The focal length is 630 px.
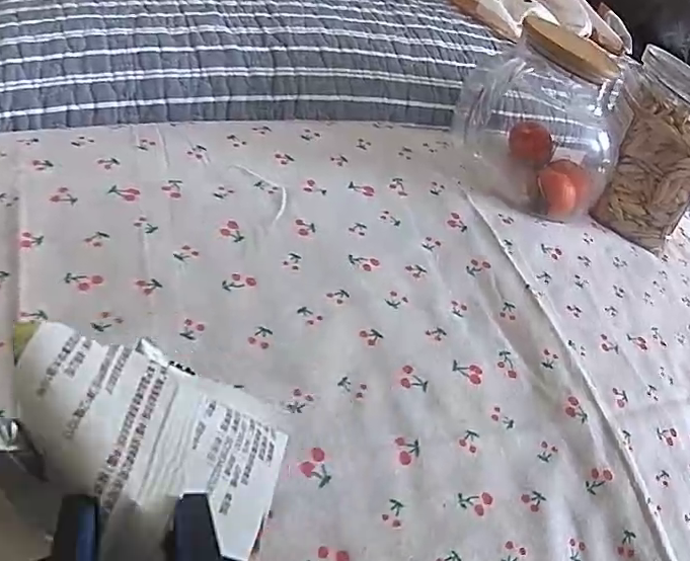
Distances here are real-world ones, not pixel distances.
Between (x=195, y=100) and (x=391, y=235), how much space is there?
0.562 feet

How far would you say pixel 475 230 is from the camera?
416mm

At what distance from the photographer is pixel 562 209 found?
1.507 ft

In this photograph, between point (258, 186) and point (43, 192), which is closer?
point (43, 192)

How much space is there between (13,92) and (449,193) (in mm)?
310

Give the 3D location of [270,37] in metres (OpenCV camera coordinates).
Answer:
(-0.047, -0.189, 0.461)

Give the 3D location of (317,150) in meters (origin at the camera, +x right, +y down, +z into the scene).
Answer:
(-0.016, -0.089, 0.427)

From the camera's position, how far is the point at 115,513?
107 mm

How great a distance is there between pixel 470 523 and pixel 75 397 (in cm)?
19.8

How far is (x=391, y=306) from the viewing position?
34.1 centimetres

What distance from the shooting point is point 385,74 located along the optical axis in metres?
0.493

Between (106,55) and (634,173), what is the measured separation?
424 mm

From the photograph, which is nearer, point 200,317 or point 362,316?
point 200,317

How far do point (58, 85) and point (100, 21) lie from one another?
0.068m

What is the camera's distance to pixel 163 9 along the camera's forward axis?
44.5 centimetres

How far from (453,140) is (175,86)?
0.223 meters

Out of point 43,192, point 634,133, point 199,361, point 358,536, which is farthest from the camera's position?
point 634,133

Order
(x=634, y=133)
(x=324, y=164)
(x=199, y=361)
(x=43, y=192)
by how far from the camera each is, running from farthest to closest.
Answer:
(x=634, y=133) > (x=324, y=164) > (x=43, y=192) > (x=199, y=361)

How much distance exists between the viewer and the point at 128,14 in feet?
1.409

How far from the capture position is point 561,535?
26.7 centimetres

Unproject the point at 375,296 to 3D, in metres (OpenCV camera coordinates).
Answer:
(0.017, 0.008, 0.342)

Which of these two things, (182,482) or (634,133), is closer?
(182,482)

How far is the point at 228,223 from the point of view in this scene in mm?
353
